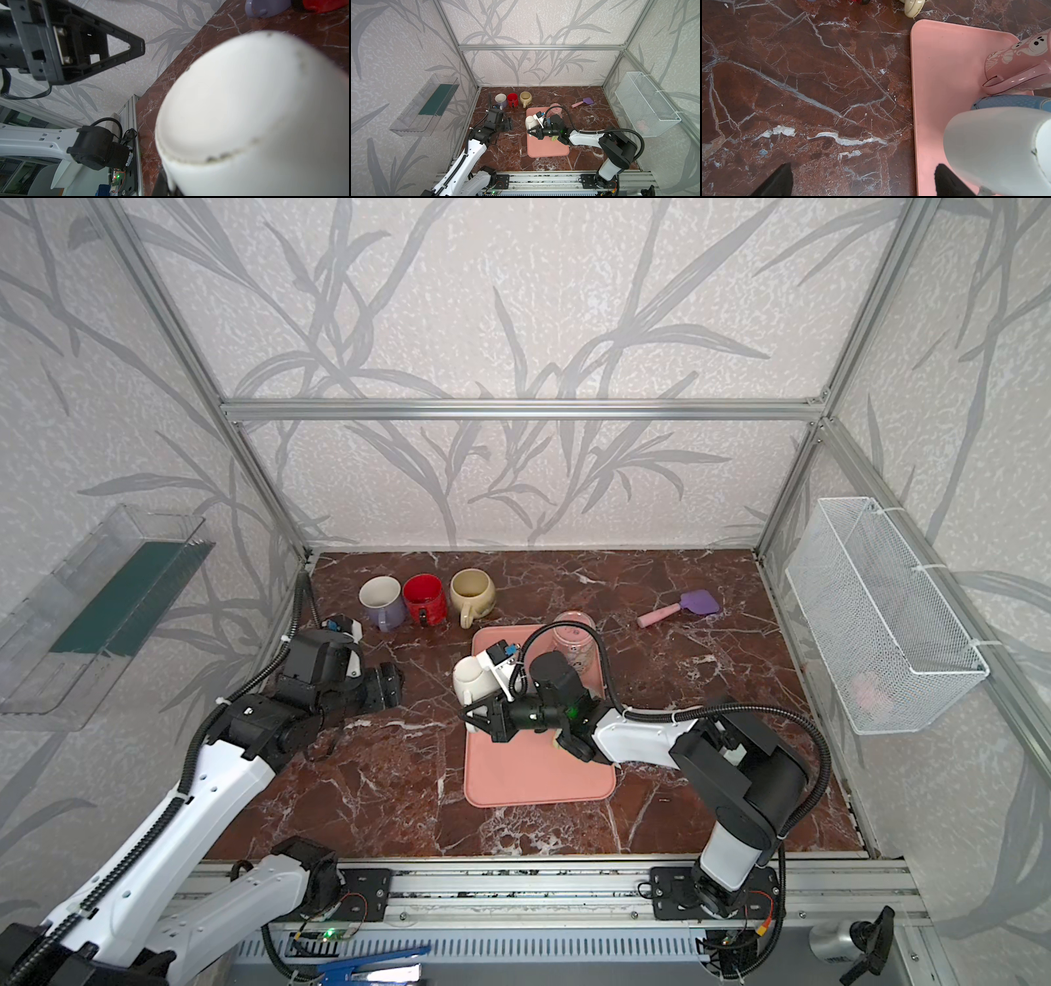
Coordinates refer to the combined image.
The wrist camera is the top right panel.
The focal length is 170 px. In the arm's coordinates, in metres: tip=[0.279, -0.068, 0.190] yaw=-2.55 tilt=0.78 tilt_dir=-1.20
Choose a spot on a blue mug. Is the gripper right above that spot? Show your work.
Blue mug: pixel (1017, 101)
Where the gripper would land: (839, 148)
Offset right in the image ~ 0.258 m
Offset up in the image ~ 0.061 m
Image right, in the arm's axes = (cos(yaw), sin(yaw)) = (cos(-2.55), sin(-2.55)) = (-0.830, -0.558)
Image up, in the arm's axes = (-sin(yaw), cos(yaw)) = (0.558, -0.830)
Move = offset right * image right + offset up * image up = 0.258 * (-0.830, -0.558) + 0.061 * (0.558, -0.830) = (-0.180, -0.195) m
Target = tip + move = (0.279, -0.068) + (-0.180, -0.195) = (0.099, -0.263) m
Length of the move = sqrt((-0.180)**2 + (-0.195)**2) = 0.265 m
Lined up (within 0.02 m)? 0.265 >= 0.02, so no
